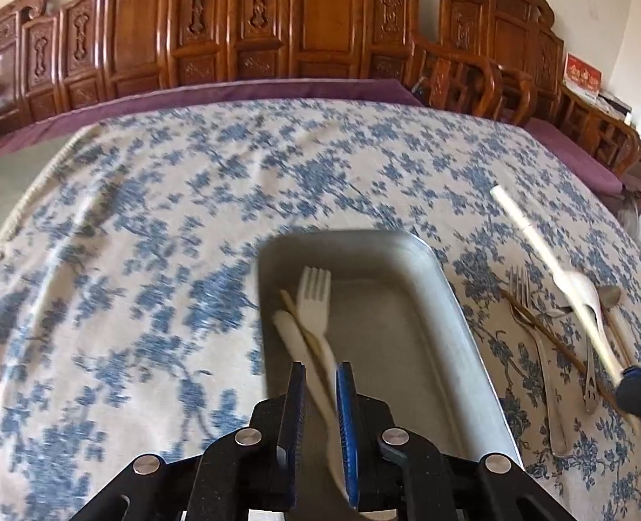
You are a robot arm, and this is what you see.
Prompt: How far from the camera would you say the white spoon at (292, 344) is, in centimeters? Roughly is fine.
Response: 22 cm

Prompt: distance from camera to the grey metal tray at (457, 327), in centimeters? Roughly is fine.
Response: 19 cm

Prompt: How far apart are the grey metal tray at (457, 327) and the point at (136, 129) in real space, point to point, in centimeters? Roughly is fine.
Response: 56 cm

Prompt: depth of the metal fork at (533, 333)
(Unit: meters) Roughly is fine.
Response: 0.25 m

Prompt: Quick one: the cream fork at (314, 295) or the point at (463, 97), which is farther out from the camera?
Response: the point at (463, 97)

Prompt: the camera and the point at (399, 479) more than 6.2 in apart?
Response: no

